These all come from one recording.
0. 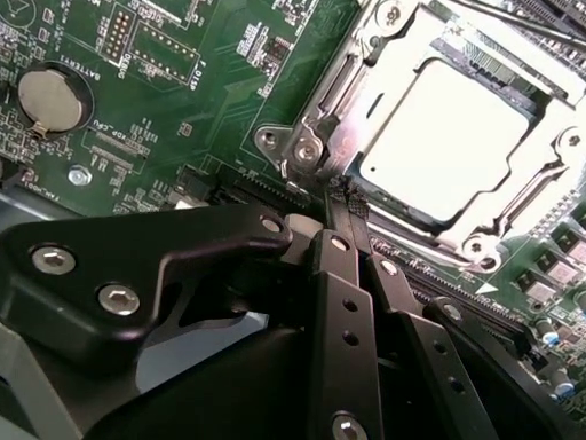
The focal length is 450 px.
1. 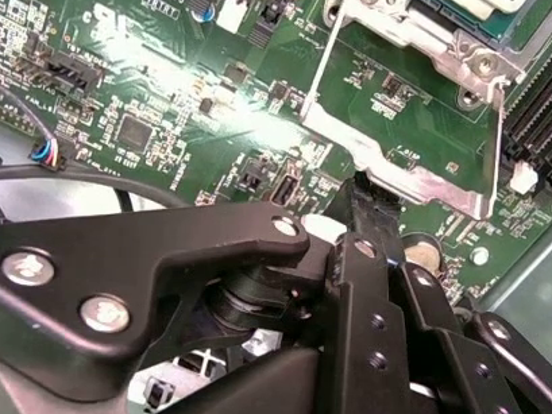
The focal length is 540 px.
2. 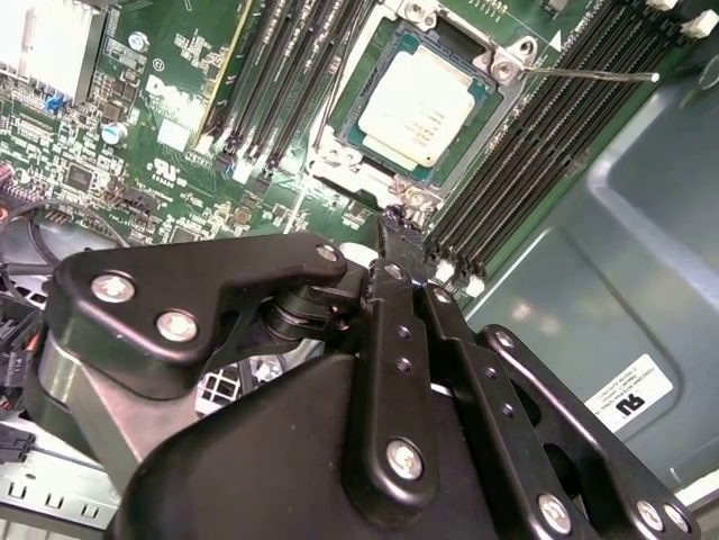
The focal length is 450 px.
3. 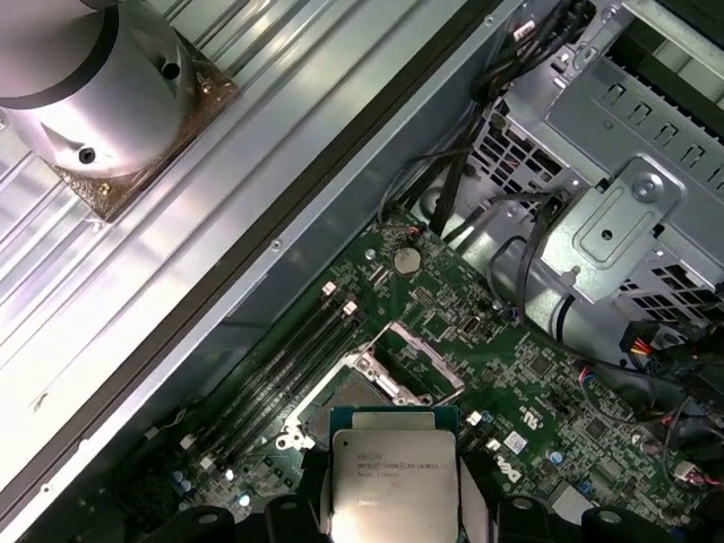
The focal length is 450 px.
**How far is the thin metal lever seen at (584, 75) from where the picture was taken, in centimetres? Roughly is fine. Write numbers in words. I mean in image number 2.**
sixteen centimetres

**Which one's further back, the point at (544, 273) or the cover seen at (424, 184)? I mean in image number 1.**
the point at (544, 273)

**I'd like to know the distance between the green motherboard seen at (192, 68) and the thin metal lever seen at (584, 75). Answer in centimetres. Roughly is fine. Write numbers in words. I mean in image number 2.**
sixteen centimetres

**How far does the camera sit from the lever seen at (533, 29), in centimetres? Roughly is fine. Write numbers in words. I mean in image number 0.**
thirteen centimetres

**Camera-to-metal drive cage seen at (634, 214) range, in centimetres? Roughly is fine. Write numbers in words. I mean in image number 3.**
twenty-five centimetres

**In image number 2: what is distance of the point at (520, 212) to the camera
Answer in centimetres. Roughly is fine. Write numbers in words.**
twenty-three centimetres

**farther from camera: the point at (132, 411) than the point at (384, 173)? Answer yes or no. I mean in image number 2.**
no

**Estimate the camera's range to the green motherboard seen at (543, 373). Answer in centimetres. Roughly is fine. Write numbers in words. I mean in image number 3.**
thirty-two centimetres

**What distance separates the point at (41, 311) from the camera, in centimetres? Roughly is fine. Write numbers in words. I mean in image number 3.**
thirty-seven centimetres

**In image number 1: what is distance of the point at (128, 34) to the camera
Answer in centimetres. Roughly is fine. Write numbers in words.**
nineteen centimetres

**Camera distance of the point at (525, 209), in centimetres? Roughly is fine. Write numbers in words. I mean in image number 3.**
thirty-five centimetres

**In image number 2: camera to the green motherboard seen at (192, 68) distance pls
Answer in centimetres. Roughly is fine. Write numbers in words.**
twenty centimetres

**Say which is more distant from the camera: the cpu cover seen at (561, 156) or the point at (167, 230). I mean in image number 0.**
the cpu cover seen at (561, 156)

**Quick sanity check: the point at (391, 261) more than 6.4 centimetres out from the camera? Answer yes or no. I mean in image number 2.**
yes

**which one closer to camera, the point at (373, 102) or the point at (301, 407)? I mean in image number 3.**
the point at (373, 102)

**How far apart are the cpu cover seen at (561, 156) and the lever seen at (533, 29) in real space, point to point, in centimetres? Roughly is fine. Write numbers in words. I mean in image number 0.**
four centimetres

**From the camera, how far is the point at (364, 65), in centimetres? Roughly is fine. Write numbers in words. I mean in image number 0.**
thirteen centimetres

